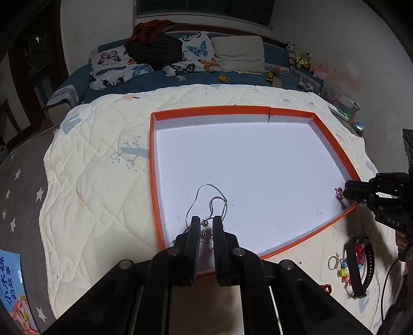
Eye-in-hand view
Estimate depth: the tray at (154,165).
A. 31.7 centimeters B. 15.8 centimeters C. 63.7 centimeters
B.
the depth at the surface at (294,235)?
A. 15.1 centimeters B. 32.8 centimeters C. 6.9 centimeters
A.
The tray at (154,165) to the surface at (231,157), how far?
A. 4.3 centimeters B. 9.2 centimeters
B.
